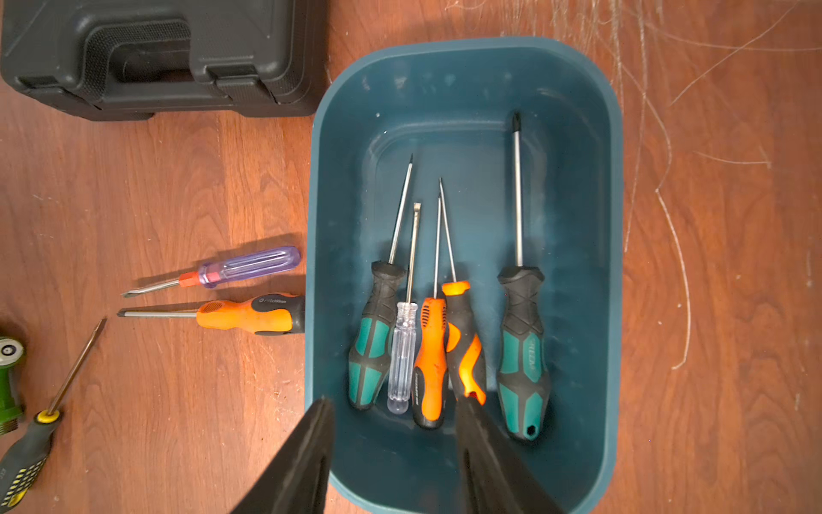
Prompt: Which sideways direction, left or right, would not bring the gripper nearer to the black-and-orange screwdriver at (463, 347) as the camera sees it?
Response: Left.

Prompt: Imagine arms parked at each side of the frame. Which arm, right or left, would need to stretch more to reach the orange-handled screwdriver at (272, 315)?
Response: Right.

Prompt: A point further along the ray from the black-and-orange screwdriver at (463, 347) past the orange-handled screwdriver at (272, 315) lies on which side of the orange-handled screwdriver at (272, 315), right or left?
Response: Left.

